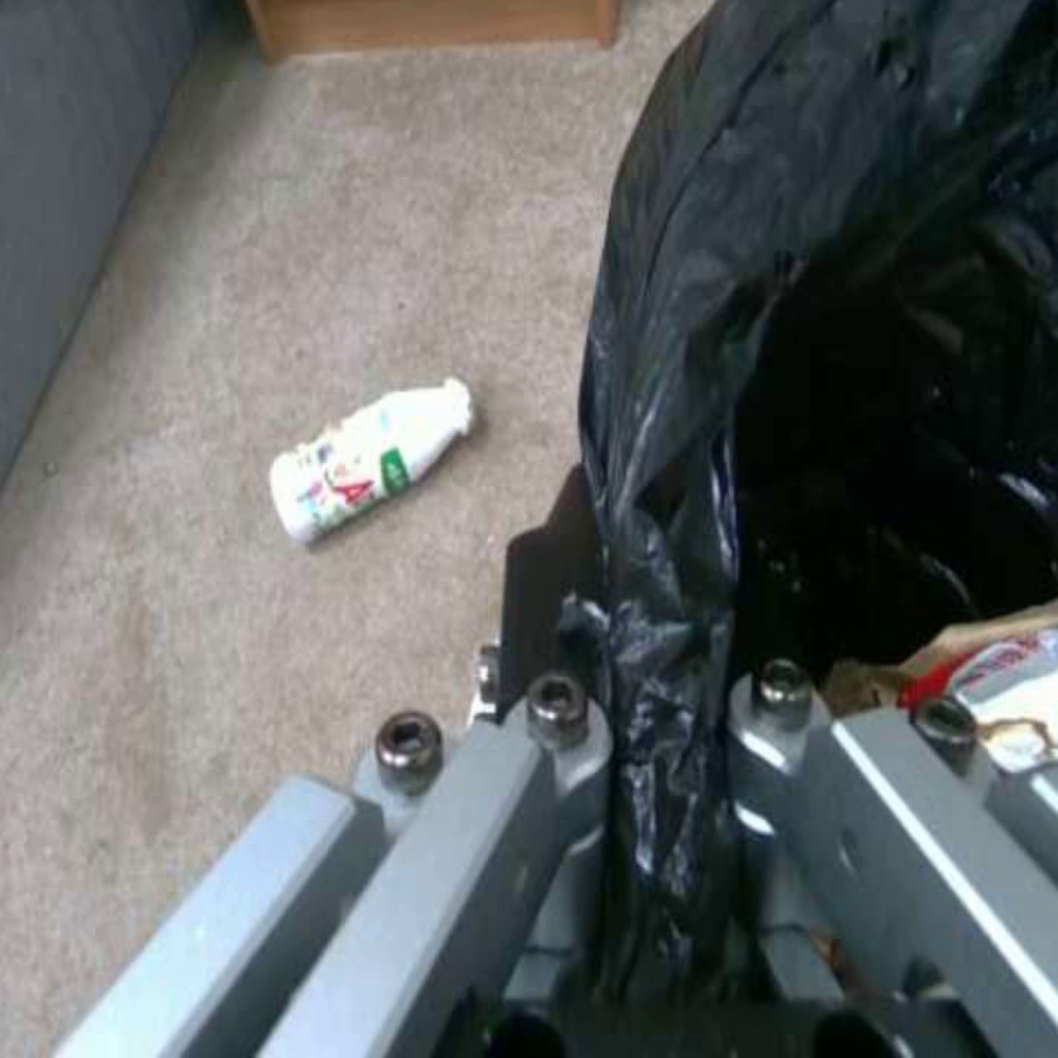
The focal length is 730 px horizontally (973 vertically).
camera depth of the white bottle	503 mm
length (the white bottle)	144 mm
